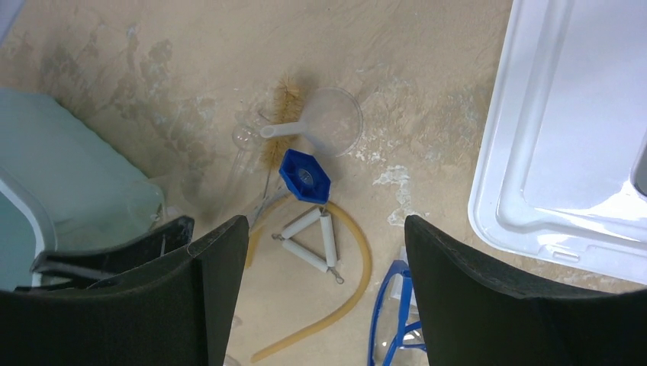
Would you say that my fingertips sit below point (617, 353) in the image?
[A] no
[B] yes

[A]

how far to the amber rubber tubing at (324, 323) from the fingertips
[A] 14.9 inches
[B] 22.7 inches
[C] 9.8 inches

[C]

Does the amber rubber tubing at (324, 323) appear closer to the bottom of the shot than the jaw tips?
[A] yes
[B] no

[A]

